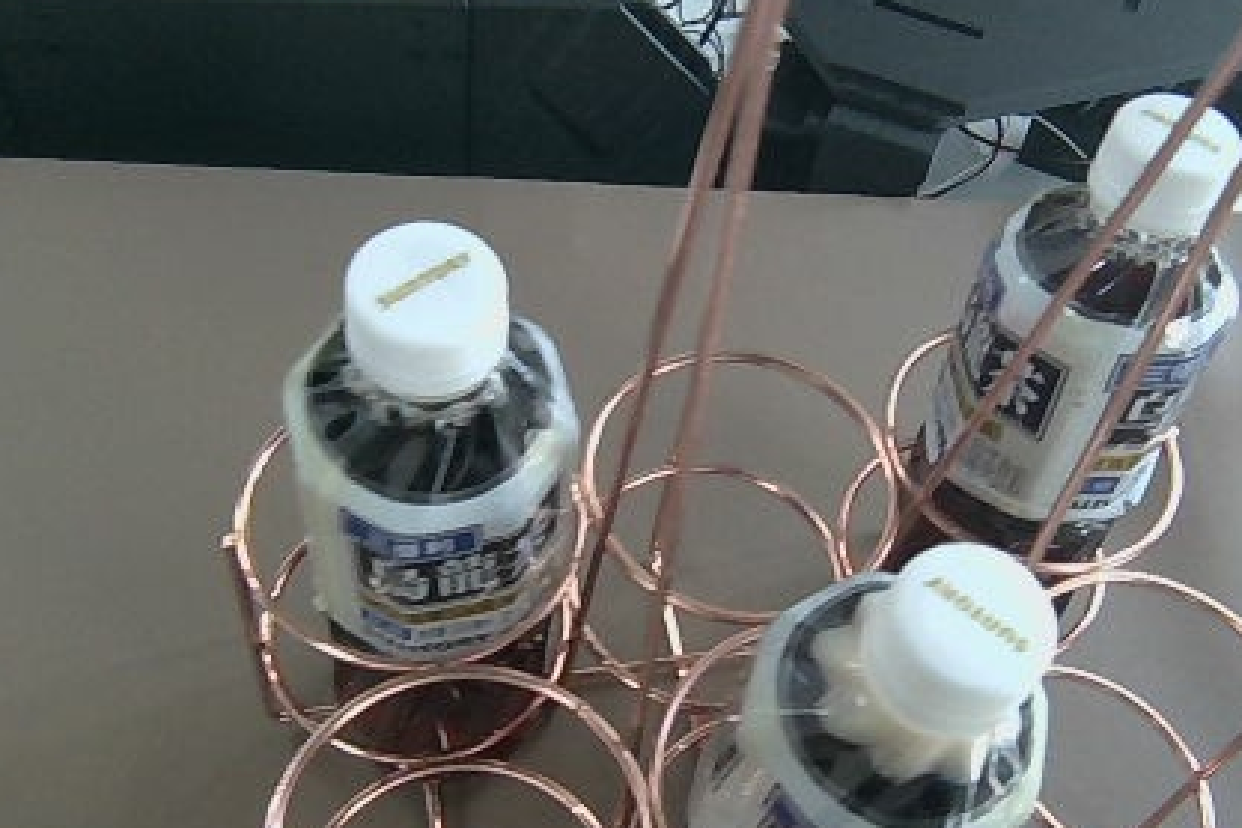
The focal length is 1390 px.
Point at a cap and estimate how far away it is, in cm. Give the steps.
Location: (430, 314)
Edges: (427, 221), (427, 400)
Span in pixels = 400 - 221 = 179 px
Physical span ≈ 3.4 cm
Distance from the camera = focal length × physical span / span in pixels = 1390 × 3.4 / 179 = 26.4 cm
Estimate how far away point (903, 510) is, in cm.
39.4
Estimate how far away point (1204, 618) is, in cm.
51.6
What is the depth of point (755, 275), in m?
0.57
